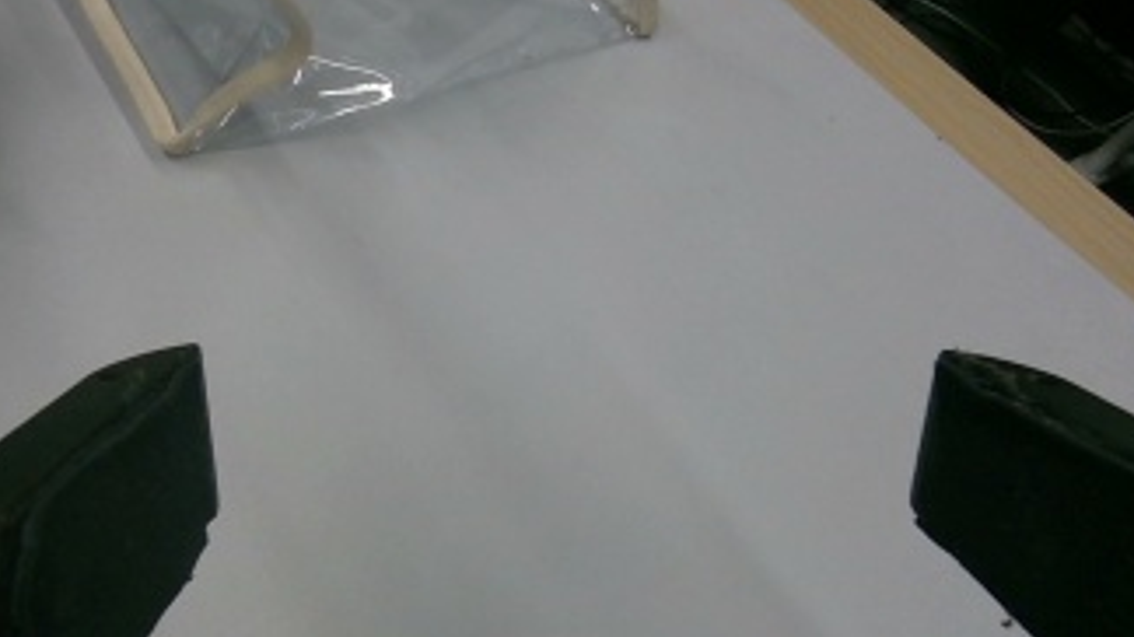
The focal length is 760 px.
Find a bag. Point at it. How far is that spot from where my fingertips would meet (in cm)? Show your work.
Where the fingertips would meet: pixel (559, 376), depth ≈ 11.2 cm
Bag: pixel (400, 19), depth ≈ 36.0 cm
Ahead = object depth - fingertip depth = 36.0 - 11.2 = 24.8 cm
Right of the fingertips ≈ -5.6 cm
Down from the fingertips ≈ -15.5 cm
Distance = sqrt(ahead^2 + right^2 + down^2) = sqrt(24.8^2 + (-5.6)^2 + (-15.5)^2) = 29.8 cm
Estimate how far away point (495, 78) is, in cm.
34.9
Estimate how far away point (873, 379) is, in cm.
29.6
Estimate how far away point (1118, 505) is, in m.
0.07
